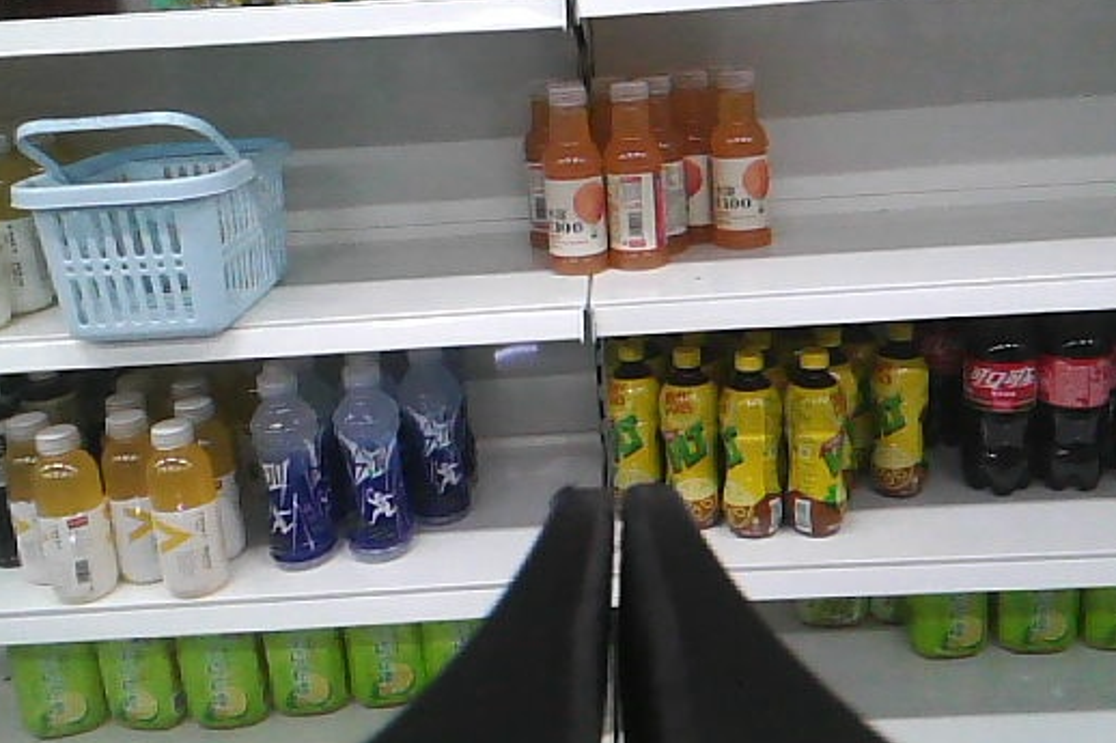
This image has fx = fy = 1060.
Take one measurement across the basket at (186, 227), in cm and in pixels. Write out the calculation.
Actual size: about 25.4 cm
Edges: (35, 227), (285, 227)
Size in pixels = 285 - 35 = 250 px
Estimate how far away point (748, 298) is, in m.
1.020
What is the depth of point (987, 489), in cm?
122.6
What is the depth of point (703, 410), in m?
1.149
